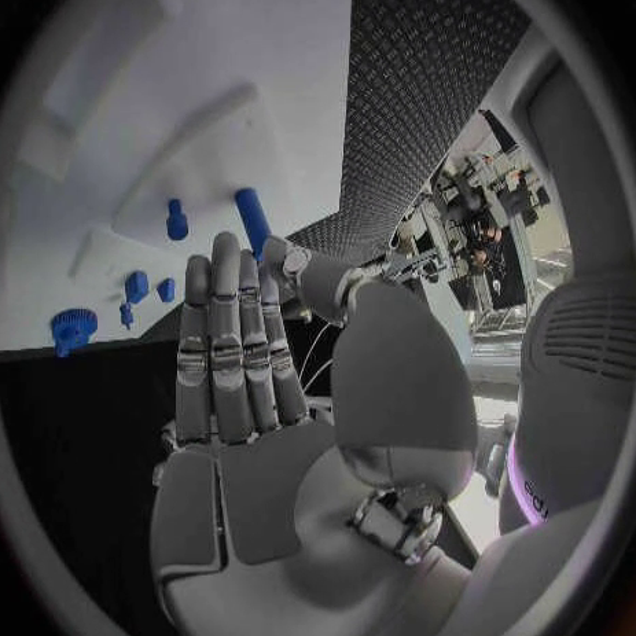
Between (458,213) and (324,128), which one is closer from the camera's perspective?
(324,128)

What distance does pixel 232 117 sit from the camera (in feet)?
0.211

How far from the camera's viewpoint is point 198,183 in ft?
0.281

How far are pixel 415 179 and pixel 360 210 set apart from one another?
88mm

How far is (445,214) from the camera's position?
1.623 m

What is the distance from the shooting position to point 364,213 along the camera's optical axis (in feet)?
0.841

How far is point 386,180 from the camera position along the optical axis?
0.626 ft

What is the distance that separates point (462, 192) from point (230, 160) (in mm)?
2158

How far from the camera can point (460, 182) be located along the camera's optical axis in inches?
52.62

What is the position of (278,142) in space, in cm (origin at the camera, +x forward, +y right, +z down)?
(9.3, -2.4, -8.7)

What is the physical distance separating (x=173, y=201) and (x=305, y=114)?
0.294ft

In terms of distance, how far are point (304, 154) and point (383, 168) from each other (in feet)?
0.342

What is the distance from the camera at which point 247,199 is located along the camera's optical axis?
10.9 cm

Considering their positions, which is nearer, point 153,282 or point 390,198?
point 153,282

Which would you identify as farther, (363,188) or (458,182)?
(458,182)

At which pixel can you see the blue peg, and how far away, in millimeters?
[252,214], 109 millimeters

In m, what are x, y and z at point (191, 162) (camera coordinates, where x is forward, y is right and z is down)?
(0.071, -0.068, -0.067)

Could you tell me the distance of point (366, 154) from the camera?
0.457ft
